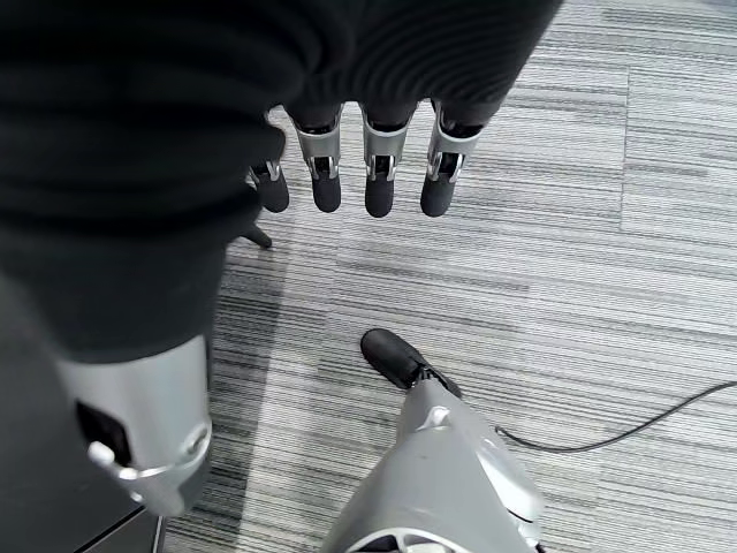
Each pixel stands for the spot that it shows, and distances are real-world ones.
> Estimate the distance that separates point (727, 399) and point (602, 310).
20.9 cm
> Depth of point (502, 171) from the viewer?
59.4 cm
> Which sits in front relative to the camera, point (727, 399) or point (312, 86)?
point (312, 86)
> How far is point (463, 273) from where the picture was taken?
58.2 cm
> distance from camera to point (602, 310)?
55.2 cm
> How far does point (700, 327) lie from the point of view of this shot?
53.3 cm
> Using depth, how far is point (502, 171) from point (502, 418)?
39.1 cm
